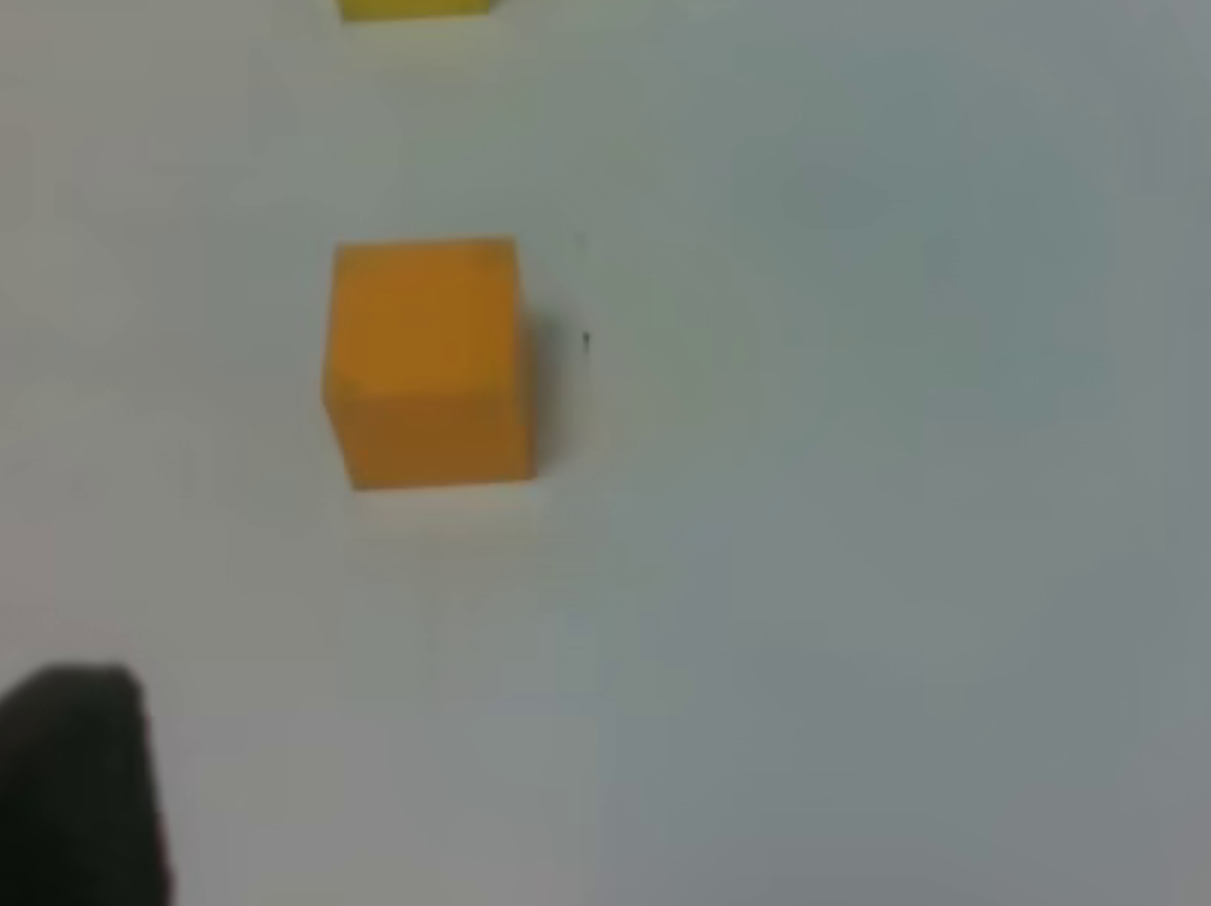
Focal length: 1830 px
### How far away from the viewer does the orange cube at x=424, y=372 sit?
Around 15.1in.

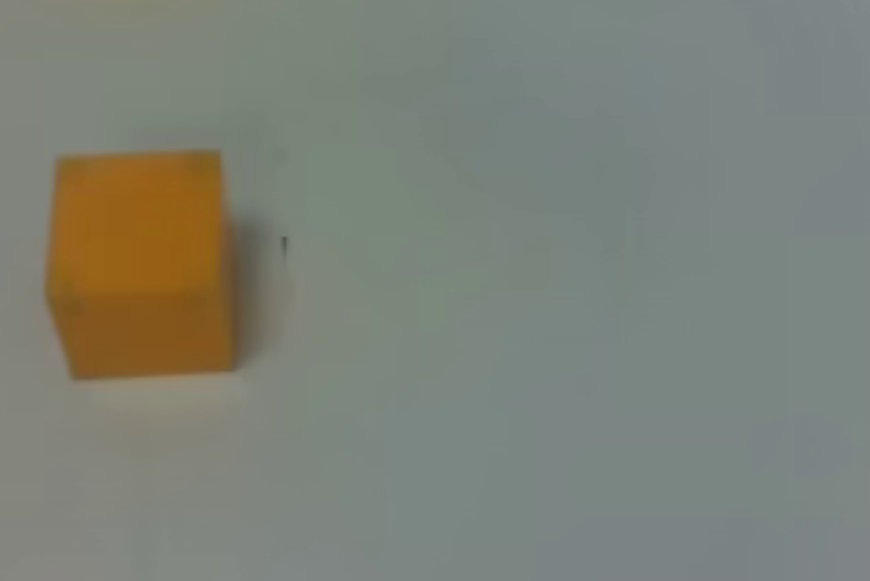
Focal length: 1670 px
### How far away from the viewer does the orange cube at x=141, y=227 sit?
Around 15.4in.

